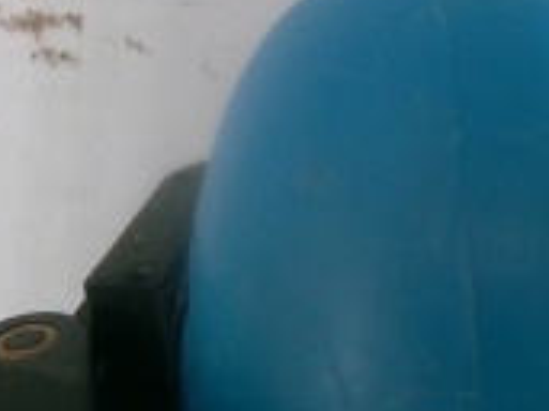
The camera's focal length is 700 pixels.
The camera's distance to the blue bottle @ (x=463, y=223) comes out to 7cm.
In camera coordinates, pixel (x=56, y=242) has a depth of 25cm.
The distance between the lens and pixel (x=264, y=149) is 8cm.
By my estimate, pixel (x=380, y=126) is 8cm from the camera.
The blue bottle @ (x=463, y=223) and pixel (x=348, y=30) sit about 3cm from each other.
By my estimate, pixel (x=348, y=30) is 8cm from the camera.
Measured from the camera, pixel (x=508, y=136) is 7cm away.
